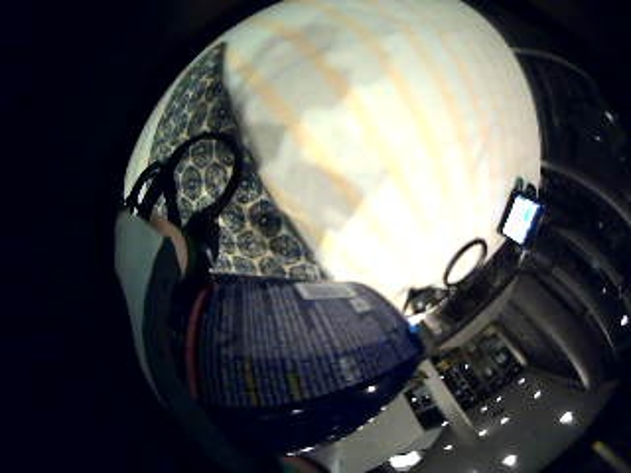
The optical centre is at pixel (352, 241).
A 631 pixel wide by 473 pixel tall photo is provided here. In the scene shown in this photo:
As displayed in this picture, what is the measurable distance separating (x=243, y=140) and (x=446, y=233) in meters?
0.339

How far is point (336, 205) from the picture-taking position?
7.05 inches

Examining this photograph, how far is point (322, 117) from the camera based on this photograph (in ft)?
0.403

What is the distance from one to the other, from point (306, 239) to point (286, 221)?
0.035m

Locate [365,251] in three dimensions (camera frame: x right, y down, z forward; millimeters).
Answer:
(20, 14, 227)

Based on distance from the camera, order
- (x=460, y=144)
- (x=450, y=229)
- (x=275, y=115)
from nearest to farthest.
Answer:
(x=275, y=115) < (x=460, y=144) < (x=450, y=229)

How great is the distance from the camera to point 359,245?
0.218 m

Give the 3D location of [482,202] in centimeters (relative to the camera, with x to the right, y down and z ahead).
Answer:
(27.2, -8.4, 24.2)

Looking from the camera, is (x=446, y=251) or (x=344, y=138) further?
(x=446, y=251)

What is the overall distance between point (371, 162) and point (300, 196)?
9.1cm

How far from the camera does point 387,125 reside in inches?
5.57

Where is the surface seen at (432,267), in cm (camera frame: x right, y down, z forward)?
(17.2, 5.5, 29.6)

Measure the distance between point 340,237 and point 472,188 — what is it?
257 millimetres

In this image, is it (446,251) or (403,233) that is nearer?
(403,233)

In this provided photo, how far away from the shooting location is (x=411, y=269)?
27.8cm

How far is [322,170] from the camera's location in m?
0.154

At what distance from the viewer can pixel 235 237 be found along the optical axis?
15.5 cm

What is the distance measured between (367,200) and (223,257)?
211mm

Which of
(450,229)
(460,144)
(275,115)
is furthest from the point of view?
(450,229)

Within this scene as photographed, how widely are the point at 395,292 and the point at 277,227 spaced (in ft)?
0.859

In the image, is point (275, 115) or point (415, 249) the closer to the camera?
point (275, 115)

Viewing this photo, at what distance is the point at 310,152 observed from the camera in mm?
140

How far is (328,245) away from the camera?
20.5 cm
